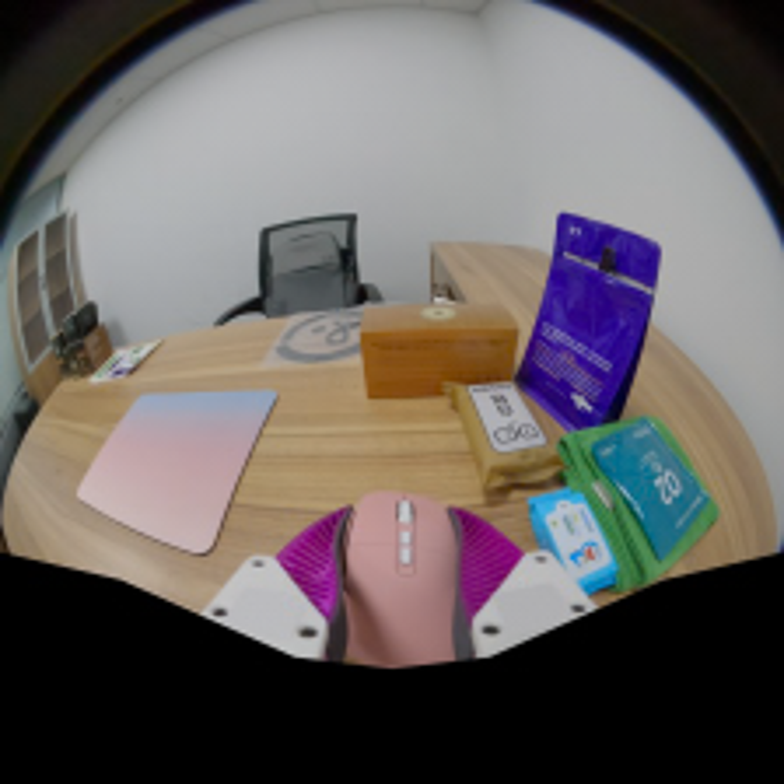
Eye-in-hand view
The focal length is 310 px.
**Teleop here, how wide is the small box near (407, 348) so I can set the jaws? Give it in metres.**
0.088 metres, roughly.

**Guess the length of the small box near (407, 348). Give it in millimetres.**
Best guess, 147 millimetres.

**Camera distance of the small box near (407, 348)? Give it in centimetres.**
The camera is 28.4 centimetres from the small box near (407, 348).

